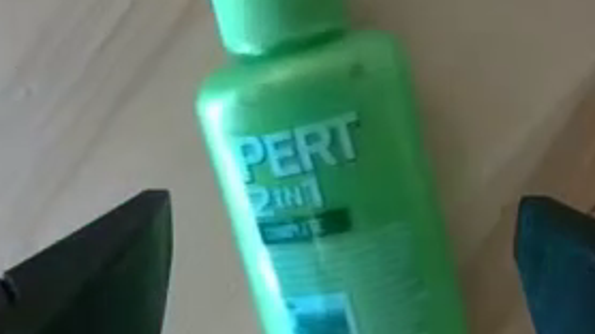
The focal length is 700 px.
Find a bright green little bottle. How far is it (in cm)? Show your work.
Location: (330, 240)
Endpoints: (233, 233), (436, 186)
Size in the image = sqrt((436 - 233)**2 + (233 - 186)**2) = 208 px
Real size ~ 3.5 cm
Depth = focal length * real size / size in the image = 700 * 3.5 / 208 = 11.8 cm
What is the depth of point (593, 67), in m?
0.13
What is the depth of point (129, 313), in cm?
8.6
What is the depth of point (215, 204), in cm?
14.1
